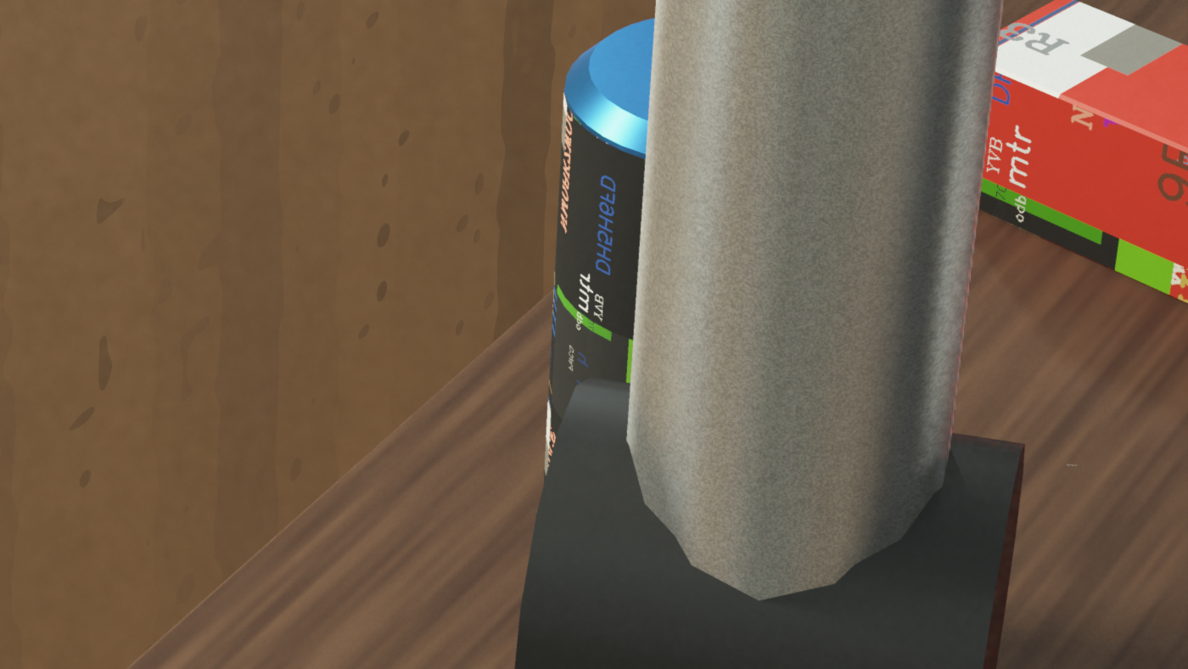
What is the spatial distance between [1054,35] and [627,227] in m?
0.26

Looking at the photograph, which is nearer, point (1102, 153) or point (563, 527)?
point (563, 527)

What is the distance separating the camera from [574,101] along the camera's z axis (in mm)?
673

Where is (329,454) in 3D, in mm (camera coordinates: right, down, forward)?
(-101, 46, 1464)

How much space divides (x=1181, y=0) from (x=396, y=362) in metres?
0.54

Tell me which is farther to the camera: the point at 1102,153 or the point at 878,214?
the point at 1102,153

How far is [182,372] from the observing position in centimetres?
134.2

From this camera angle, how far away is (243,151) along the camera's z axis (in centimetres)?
133.4

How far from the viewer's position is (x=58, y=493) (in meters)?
1.29

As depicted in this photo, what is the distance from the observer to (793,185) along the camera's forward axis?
1.784ft

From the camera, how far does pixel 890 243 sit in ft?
1.81

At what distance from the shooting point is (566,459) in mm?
592

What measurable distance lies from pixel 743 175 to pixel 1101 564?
26.5cm

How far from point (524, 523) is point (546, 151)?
2.543 ft

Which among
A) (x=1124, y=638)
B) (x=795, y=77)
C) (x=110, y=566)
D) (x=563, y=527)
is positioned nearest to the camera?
(x=795, y=77)

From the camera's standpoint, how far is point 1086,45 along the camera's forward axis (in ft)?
2.96

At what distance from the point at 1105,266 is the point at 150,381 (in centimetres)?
51.3

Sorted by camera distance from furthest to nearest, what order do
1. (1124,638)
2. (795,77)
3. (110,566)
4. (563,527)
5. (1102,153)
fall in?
(110,566) > (1102,153) > (1124,638) > (563,527) > (795,77)

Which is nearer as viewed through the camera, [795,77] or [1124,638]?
[795,77]

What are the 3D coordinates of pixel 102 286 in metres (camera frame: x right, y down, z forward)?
(-0.163, -0.016, 1.276)

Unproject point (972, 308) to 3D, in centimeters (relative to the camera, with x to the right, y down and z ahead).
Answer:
(8.6, -0.6, 87.2)

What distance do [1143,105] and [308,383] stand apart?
60.4cm

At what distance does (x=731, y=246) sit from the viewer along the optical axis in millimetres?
553
